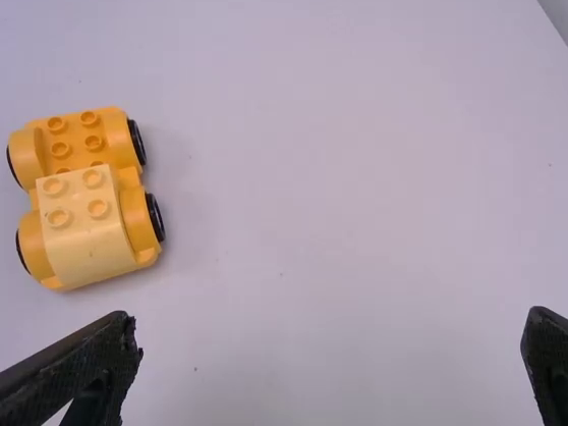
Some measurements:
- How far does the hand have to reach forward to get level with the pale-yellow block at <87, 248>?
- 7.6 cm.
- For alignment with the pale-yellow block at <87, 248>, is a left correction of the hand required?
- Yes.
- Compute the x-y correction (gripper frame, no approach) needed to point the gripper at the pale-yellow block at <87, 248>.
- 10.8 cm left; 2.9 cm down.
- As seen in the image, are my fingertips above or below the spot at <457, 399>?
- Above.
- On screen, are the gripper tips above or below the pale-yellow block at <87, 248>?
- Below.
